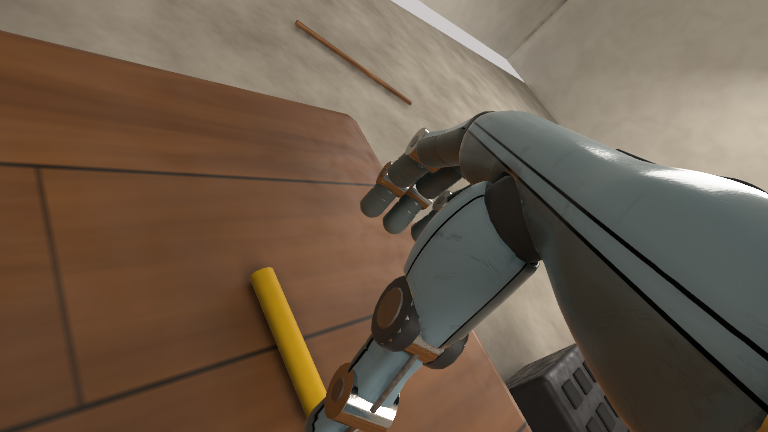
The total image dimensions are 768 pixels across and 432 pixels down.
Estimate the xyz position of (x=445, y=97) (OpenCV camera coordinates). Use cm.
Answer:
(53.4, -102.9, 352.2)

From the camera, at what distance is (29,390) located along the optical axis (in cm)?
15.0

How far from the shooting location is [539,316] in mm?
2230

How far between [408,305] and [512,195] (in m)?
0.043

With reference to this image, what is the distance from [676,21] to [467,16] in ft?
9.748

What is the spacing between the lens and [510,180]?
10.8cm

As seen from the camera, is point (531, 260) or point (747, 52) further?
point (747, 52)

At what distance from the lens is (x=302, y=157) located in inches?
13.49

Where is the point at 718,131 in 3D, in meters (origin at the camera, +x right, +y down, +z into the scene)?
(4.576, -1.156, 5.545)

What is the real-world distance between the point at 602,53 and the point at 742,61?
174.9 centimetres

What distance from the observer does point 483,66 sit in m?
5.555

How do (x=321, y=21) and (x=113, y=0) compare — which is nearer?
(x=113, y=0)

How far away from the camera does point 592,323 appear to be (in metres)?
0.067

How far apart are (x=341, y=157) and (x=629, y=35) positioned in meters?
7.447

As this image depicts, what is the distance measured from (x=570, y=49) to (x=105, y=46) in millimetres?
7085

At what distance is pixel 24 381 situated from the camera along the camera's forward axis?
0.495ft

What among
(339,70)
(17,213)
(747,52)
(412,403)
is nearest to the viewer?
(17,213)

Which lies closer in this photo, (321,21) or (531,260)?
(531,260)

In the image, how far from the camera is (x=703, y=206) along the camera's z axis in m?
0.061

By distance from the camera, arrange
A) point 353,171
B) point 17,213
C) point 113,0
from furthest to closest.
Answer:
point 113,0
point 353,171
point 17,213

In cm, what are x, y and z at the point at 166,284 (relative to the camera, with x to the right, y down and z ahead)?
(-11.0, 3.5, 20.6)

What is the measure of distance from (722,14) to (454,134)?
24.655 ft

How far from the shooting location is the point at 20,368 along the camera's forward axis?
0.152 m
